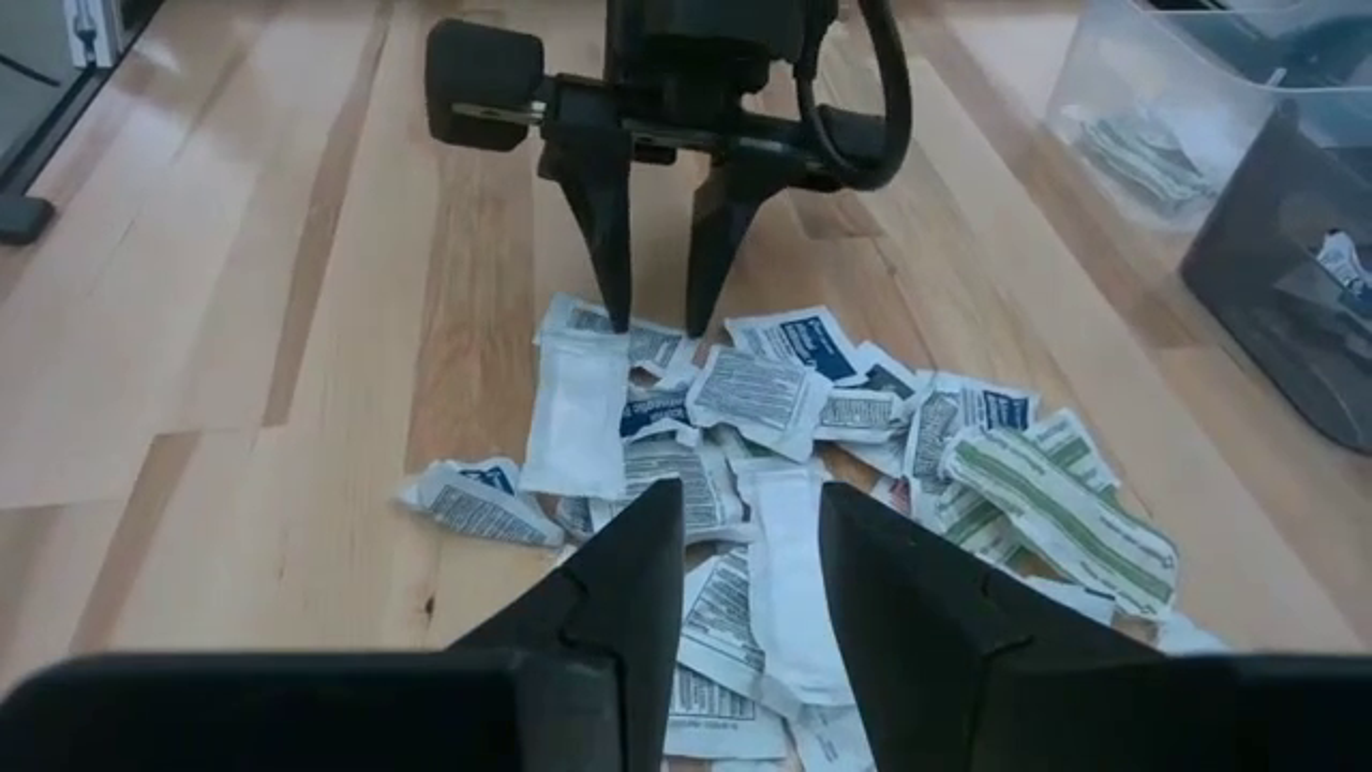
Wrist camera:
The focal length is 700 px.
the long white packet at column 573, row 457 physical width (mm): 33
